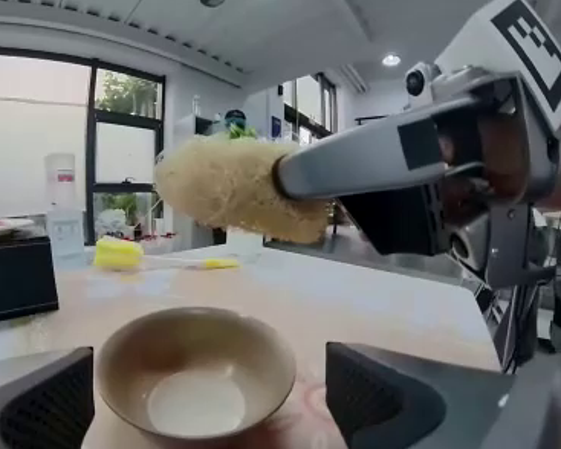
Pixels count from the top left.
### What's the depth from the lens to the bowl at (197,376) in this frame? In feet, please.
I'd estimate 0.5 feet.

